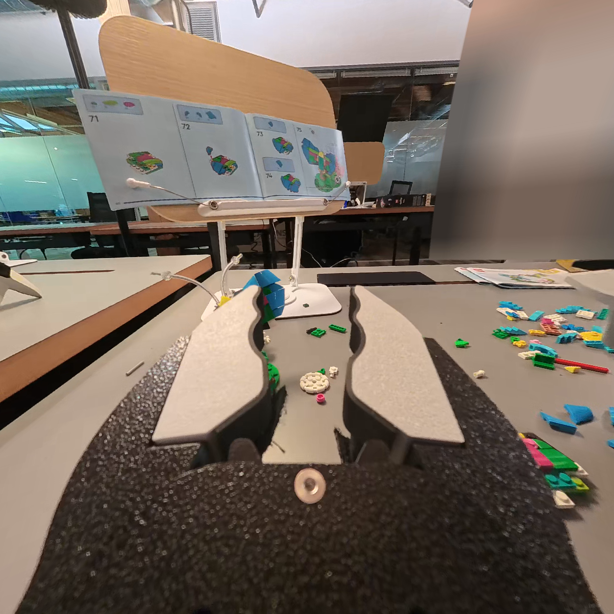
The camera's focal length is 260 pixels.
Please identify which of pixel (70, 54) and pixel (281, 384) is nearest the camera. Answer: Going with pixel (281, 384).
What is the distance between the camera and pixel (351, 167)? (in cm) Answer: Estimated at 158.2 centimeters.
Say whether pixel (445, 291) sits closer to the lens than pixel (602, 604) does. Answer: no
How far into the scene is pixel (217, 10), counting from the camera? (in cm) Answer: Around 292.1 centimeters.
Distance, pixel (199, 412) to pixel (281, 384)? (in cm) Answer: That's roughly 19.4 centimeters.
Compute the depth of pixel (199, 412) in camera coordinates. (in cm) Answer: Pixel (199, 412) sits about 6.7 centimeters away.
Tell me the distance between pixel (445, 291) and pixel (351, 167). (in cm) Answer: About 136.2 centimeters.
